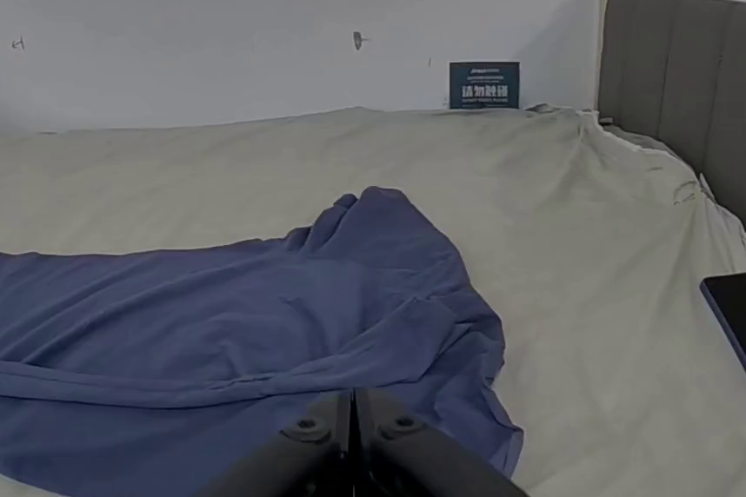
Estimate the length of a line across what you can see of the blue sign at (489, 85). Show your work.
Physical size ~ 17.7 cm
Opposite edges: (449, 85), (519, 85)
Size in pixels = 519 - 449 = 70 px
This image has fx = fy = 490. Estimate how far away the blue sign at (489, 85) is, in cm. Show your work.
Distance = focal length * physical size / size in pixels = 490 * 17.7 / 70 = 123.9 cm
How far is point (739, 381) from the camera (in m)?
0.331
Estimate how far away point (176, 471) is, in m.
0.309
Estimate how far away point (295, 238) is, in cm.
59.2
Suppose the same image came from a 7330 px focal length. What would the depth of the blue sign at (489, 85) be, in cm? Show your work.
Distance = focal length * physical size / size in pixels = 7330 * 17.7 / 70 = 1853.4 cm
